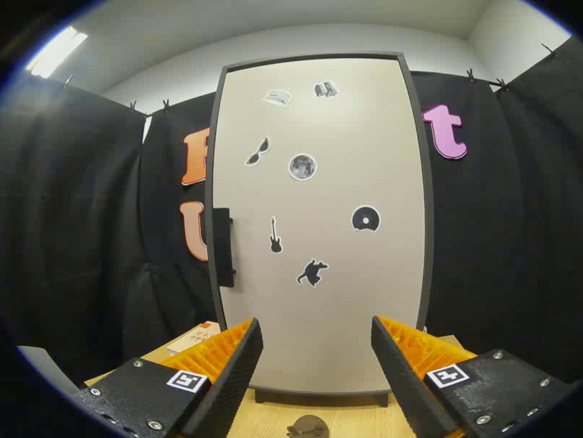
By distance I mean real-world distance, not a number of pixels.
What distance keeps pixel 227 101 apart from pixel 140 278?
111.1 centimetres

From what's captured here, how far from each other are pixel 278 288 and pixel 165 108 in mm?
1365

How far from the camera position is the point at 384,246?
0.34 meters

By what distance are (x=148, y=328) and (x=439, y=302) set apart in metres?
1.41

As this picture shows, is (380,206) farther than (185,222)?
No

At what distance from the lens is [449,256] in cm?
74.8

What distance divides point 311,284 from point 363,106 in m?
0.34

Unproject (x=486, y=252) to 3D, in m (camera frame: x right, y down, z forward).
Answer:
(0.754, 0.149, 0.688)

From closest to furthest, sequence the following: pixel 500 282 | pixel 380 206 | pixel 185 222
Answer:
1. pixel 380 206
2. pixel 500 282
3. pixel 185 222

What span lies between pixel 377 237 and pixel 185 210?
3.124 ft

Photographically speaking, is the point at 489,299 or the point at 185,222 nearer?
the point at 489,299

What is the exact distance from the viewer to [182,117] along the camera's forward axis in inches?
42.52

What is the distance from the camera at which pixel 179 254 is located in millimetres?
1060

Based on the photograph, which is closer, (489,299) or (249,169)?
(249,169)

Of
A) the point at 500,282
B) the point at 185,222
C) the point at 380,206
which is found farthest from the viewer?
the point at 185,222

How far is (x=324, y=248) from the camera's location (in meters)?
0.36

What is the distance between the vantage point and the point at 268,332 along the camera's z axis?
385mm

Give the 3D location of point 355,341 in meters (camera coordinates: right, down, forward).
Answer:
(0.107, 0.245, 0.350)

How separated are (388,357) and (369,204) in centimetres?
27.4

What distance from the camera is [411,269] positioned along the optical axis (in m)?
0.33

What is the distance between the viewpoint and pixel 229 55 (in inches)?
40.79

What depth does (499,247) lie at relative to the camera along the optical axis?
2.137 feet

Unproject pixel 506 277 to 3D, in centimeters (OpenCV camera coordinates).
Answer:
(82.8, 26.0, 61.0)
